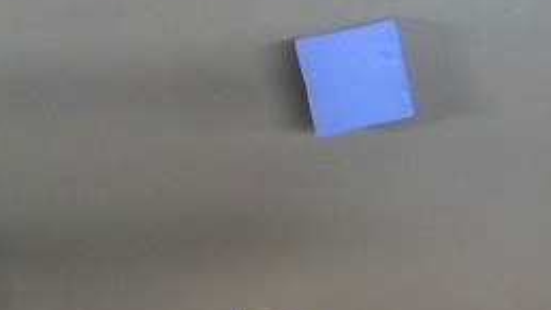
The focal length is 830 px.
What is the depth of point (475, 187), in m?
0.558
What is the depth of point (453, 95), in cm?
54.4
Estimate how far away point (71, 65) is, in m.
0.538
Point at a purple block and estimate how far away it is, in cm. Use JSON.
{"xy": [355, 75], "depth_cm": 48.3}
